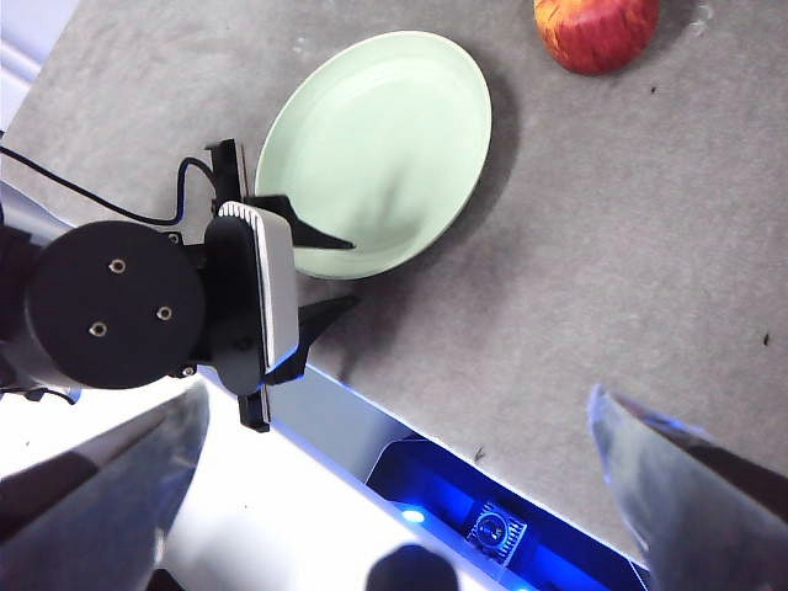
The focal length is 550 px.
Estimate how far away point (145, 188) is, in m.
0.56
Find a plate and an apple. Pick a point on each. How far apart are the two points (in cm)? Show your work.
Plate: pixel (381, 136), depth ≈ 43.7 cm
Apple: pixel (594, 28), depth ≈ 31.7 cm
Difference across the image ≈ 12.9 cm
Depth difference = 43.7 - 31.7 = 12.0 cm
Distance = sqrt(difference across the image^2 + depth difference^2) = sqrt(12.9^2 + 12.0^2) = 17.6 cm
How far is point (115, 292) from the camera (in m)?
0.21
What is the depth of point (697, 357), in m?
0.29
